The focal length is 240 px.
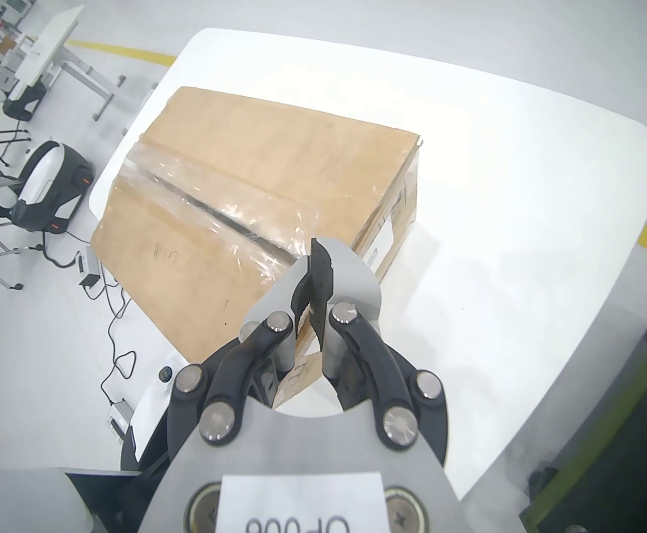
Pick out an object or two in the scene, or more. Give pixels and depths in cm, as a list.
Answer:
- box [241, 166]: 21.8 cm

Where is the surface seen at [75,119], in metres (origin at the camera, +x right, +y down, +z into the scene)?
(-2.356, -1.358, 2.229)

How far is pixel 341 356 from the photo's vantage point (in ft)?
0.281

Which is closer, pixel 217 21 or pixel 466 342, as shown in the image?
pixel 466 342

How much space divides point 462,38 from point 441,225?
126.0cm

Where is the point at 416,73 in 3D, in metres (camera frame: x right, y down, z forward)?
(0.159, -0.281, 0.355)

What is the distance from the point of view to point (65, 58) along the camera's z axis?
4.500 feet

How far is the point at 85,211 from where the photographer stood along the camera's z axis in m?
1.780

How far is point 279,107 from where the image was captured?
22.1 cm

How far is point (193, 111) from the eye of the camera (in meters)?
0.268

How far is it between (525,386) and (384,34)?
1.547 m

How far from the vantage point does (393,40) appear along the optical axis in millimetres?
1113

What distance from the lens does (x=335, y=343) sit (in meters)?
0.085

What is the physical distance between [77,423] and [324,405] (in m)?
1.966

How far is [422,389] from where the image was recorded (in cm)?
6.6

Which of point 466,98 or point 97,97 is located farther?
point 97,97

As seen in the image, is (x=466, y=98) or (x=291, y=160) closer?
(x=291, y=160)

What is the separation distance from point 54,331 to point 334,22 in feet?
8.918
